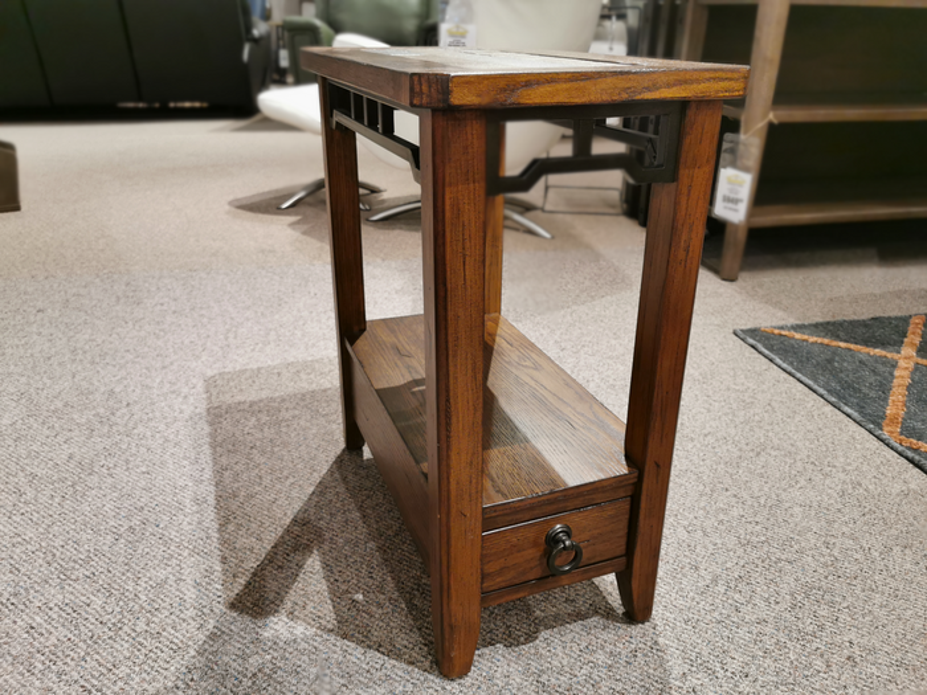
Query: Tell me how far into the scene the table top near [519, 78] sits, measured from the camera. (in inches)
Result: I'd say 34.4 in.
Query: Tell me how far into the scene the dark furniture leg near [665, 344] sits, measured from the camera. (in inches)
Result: I'd say 41.1 in.
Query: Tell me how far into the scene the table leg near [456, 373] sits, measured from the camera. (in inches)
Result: I'd say 38.1 in.
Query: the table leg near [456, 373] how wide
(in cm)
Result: That'd be about 4.9 cm.
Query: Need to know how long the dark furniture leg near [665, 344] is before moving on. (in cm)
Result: 53.8 cm or so.
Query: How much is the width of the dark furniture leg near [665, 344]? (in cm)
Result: Best guess: 5.0 cm.
